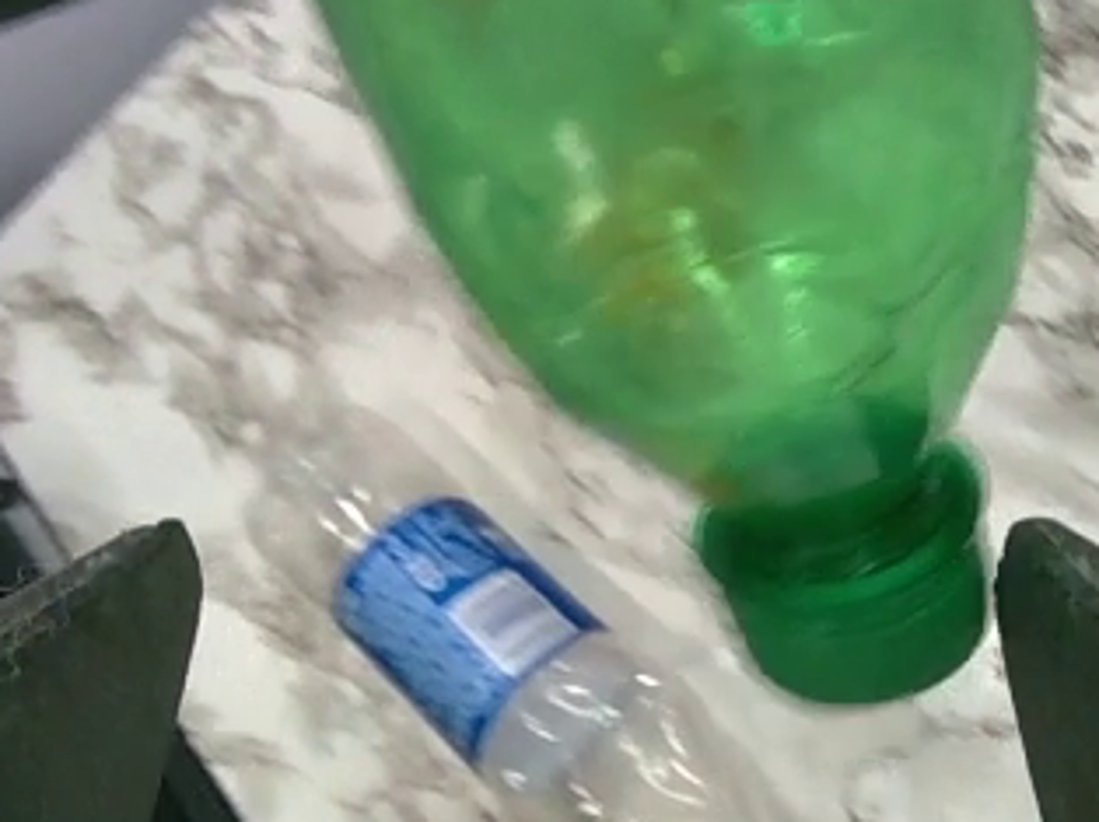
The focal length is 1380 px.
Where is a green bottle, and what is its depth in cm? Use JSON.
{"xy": [691, 68], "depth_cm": 10.6}
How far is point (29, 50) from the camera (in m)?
0.688
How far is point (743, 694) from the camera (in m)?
0.417
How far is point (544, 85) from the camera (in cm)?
10.8
